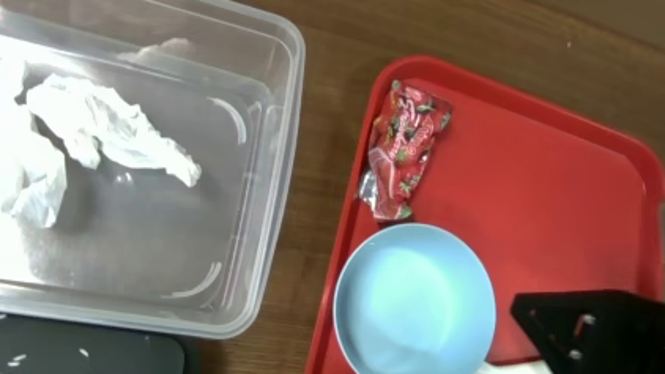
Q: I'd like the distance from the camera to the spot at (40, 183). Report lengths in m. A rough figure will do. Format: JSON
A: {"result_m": 0.32}
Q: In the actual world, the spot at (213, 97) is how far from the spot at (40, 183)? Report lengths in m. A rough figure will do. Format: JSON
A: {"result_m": 0.13}
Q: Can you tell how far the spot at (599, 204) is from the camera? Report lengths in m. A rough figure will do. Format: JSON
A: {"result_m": 0.46}
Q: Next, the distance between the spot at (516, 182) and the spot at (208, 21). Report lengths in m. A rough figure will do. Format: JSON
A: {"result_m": 0.28}
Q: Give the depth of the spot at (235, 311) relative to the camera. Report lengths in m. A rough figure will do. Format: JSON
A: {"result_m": 0.26}
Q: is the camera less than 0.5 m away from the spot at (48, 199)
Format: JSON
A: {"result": true}
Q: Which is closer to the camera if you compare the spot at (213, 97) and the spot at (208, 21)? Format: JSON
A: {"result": "spot at (208, 21)"}
